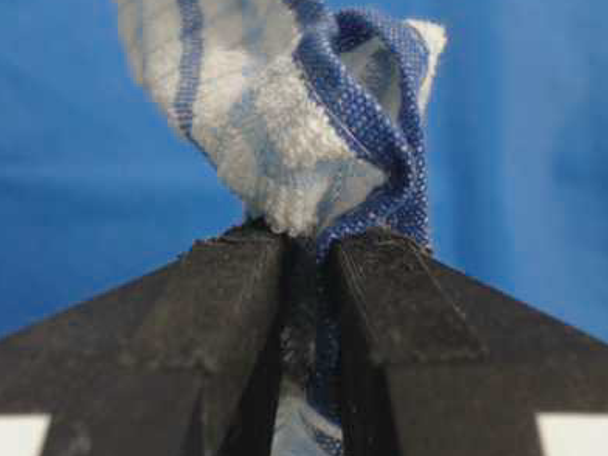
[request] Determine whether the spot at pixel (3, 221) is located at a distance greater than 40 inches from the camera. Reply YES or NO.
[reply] NO
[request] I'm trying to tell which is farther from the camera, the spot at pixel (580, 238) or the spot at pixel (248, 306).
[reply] the spot at pixel (580, 238)
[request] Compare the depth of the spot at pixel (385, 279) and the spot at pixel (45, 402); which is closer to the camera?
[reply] the spot at pixel (45, 402)
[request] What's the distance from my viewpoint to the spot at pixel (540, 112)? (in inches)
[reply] 21.5 inches
